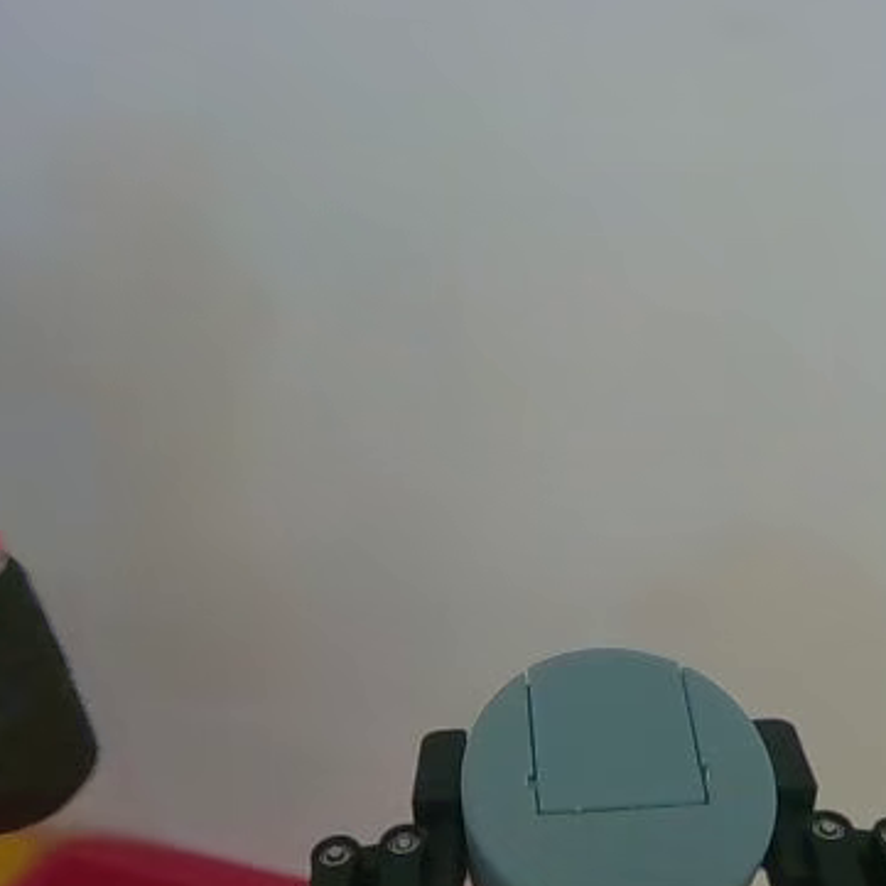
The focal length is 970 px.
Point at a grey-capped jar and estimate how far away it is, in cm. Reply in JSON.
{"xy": [614, 820], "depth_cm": 14.7}
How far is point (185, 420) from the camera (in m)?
0.32
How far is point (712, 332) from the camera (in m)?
0.27
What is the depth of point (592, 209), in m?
0.26
